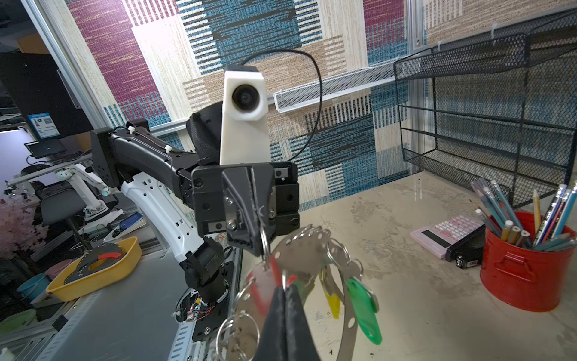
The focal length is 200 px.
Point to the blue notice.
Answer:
[44,124]

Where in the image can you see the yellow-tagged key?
[331, 301]

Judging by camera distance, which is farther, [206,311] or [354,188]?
[354,188]

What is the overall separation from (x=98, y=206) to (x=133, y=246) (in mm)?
639

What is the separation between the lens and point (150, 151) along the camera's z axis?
1.137 ft

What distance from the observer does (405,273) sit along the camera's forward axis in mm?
432

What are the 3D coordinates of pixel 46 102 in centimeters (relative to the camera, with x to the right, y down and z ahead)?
(-74.1, -21.9, 62.7)

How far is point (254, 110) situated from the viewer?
0.167 m

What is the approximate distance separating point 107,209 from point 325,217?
1254 millimetres

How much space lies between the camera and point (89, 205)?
3.619 feet

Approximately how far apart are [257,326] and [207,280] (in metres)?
0.422

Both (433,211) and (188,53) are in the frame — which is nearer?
(433,211)

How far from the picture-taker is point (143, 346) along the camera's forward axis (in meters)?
0.453

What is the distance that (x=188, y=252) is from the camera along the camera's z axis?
43.5cm

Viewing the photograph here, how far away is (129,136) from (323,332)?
1.600ft

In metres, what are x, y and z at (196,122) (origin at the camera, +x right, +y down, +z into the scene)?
(-0.110, -0.063, 0.249)

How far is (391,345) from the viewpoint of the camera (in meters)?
0.332

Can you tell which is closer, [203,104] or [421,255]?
[421,255]

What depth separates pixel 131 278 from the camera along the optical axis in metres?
0.676
